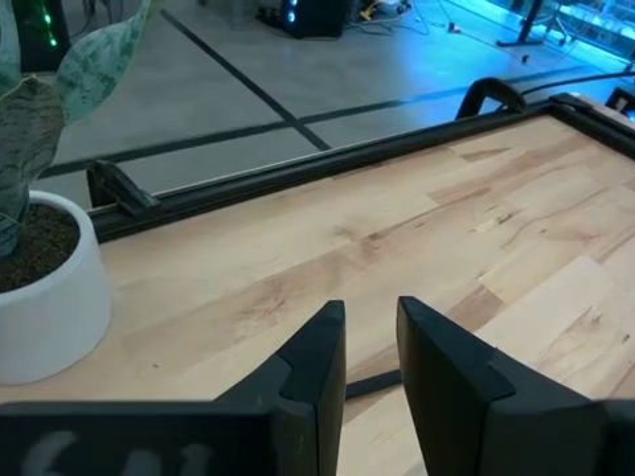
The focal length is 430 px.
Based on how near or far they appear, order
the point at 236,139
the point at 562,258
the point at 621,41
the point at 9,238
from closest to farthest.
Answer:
the point at 9,238
the point at 562,258
the point at 236,139
the point at 621,41

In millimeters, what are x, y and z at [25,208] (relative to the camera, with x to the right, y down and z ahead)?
(-157, -16, 233)

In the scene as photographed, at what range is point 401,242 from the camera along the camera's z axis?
413 millimetres

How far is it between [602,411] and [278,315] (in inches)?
11.75

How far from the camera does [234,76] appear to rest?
2.622 metres

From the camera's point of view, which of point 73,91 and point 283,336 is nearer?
point 73,91

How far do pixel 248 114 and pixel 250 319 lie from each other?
83.34 inches

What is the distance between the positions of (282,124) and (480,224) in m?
1.931

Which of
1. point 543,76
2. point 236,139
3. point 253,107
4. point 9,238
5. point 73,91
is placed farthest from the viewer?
point 543,76

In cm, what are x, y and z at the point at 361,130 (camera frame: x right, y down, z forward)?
(24.6, -59.6, 236.9)

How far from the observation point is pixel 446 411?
7.1cm

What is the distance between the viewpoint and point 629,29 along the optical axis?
4.025 metres

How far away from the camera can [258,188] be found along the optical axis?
429 millimetres

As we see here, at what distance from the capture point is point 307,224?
41.0 cm

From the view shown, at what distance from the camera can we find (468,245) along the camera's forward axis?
42.9cm

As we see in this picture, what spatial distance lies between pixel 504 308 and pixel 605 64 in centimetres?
499.3

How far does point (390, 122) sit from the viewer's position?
99.18 inches

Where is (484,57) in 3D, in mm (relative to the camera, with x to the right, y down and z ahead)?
(1506, -1626, 3809)

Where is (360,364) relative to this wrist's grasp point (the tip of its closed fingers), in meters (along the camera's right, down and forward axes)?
(0.018, 0.070, 0.196)

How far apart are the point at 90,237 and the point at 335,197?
0.251m

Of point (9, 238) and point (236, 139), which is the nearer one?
point (9, 238)

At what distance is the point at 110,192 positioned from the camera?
371 millimetres

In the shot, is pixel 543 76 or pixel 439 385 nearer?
pixel 439 385

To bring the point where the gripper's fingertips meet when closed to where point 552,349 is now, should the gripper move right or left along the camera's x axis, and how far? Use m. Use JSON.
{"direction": "right", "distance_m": 0.180}

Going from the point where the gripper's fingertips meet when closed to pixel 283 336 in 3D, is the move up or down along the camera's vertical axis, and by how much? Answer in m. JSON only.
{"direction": "down", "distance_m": 0.051}

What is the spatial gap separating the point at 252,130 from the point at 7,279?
202.0 centimetres

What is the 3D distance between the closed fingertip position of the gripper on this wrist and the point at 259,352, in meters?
0.207
